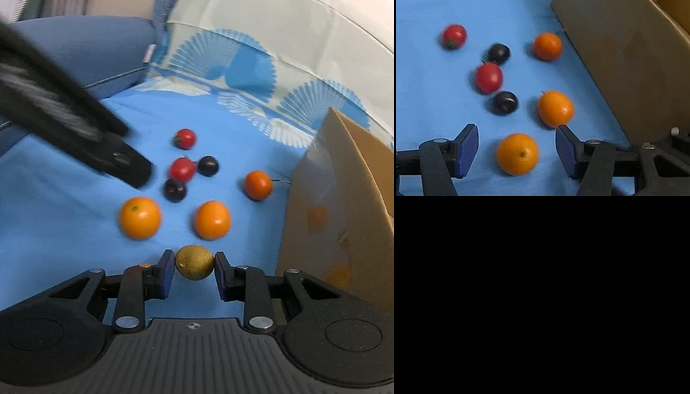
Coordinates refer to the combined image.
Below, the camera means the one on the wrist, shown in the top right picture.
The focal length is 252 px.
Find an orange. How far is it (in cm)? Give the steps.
Pixel: (518, 153)
Edges: (496, 161), (538, 148)
Apparent size = sqrt((538 - 496)**2 + (161 - 148)**2) = 44 px
Actual size ~ 3.9 cm
Distance from the camera = focal length * actual size / apparent size = 252 * 3.9 / 44 = 22.3 cm
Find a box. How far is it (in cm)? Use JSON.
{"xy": [653, 53], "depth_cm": 23.8}
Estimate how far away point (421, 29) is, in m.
0.318
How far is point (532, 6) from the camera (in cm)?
41.9
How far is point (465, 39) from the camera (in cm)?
30.8
